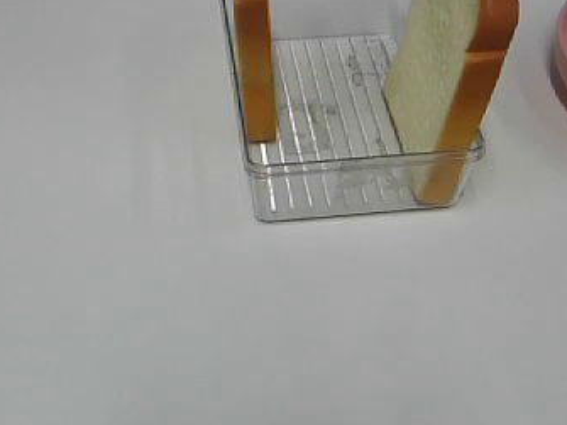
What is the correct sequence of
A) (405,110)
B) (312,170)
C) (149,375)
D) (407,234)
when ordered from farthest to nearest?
(405,110) → (407,234) → (312,170) → (149,375)

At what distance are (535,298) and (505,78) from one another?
18.8 centimetres

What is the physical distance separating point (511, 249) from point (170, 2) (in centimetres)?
31.5

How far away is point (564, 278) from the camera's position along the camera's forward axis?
0.46 meters

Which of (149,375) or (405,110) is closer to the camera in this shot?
(149,375)

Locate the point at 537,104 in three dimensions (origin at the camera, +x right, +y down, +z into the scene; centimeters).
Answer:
(16.7, -7.1, 55.7)

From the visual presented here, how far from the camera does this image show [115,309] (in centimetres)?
43.2

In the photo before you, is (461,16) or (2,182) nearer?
(461,16)

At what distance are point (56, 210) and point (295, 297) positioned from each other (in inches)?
5.83

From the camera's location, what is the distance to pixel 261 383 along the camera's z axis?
0.40 meters

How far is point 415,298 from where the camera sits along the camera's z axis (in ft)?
1.46

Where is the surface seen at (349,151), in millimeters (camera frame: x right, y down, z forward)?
(41, -38, 520)

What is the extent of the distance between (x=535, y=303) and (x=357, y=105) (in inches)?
7.10

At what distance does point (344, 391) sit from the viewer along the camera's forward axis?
1.322ft

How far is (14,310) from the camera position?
0.43 m

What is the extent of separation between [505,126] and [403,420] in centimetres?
23.0

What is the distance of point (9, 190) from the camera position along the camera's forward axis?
486 millimetres

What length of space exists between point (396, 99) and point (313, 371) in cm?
20.0

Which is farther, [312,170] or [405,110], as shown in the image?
[405,110]

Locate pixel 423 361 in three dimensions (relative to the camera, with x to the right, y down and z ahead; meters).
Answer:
(0.070, 0.074, 0.417)

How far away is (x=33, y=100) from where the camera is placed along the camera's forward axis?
54.1cm

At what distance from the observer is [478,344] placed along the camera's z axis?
1.393 ft

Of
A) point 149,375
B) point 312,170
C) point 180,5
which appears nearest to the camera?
point 149,375
